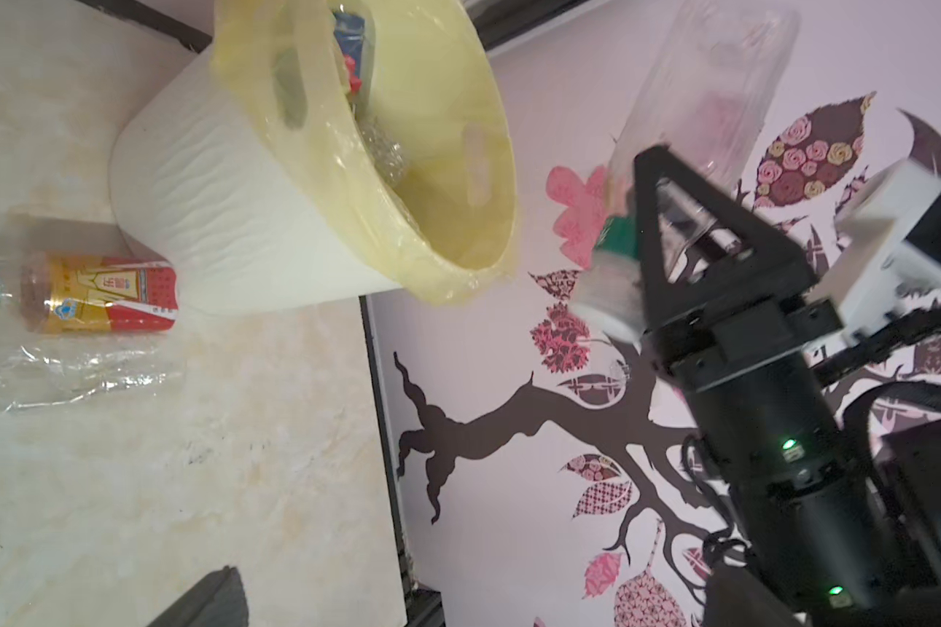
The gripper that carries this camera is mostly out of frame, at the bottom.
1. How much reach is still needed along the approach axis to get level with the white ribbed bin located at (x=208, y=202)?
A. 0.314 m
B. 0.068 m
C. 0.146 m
A.
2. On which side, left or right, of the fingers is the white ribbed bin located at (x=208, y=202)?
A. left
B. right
A.
